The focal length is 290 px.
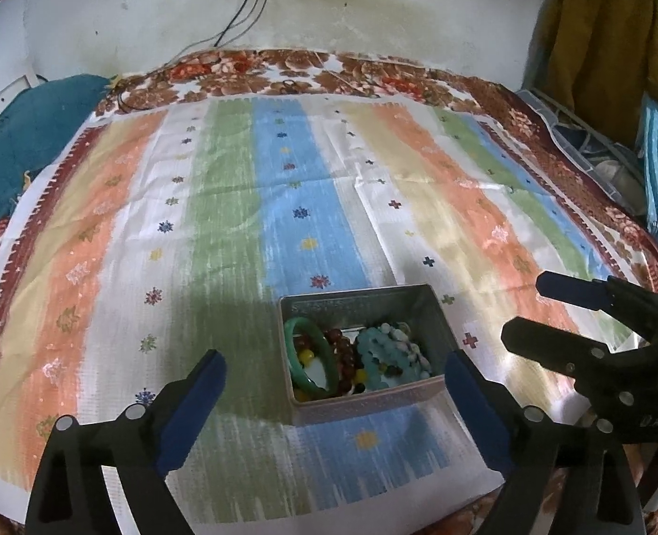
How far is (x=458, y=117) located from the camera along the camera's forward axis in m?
0.761

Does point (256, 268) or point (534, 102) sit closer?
point (256, 268)

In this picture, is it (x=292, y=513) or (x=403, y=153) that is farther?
(x=403, y=153)

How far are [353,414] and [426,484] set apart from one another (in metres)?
0.091

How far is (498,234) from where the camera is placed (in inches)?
16.78

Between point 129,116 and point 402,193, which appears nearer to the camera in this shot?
point 402,193

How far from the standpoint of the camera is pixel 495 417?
6.6cm

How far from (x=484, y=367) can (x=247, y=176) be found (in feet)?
1.373

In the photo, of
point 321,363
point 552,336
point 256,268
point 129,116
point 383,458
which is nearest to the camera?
point 552,336

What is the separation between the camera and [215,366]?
10.1 centimetres

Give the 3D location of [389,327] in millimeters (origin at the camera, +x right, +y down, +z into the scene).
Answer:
(61, 61, 286)

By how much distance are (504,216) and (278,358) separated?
46.3cm

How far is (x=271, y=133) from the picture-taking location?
0.520 metres

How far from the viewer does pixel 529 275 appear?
1.240ft

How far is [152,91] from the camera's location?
62.0 centimetres

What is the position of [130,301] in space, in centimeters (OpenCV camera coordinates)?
(-21.8, 3.6, 26.2)

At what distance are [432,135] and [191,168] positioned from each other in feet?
1.829

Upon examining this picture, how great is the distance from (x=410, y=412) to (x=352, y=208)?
27.9cm

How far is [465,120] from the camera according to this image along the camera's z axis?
758 millimetres

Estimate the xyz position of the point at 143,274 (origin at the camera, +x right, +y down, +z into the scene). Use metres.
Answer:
(-0.216, 0.007, 0.287)

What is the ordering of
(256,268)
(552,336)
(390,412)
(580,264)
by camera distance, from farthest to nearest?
1. (580,264)
2. (256,268)
3. (390,412)
4. (552,336)

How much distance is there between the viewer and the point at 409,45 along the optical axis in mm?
830

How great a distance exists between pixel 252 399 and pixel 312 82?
0.828 metres
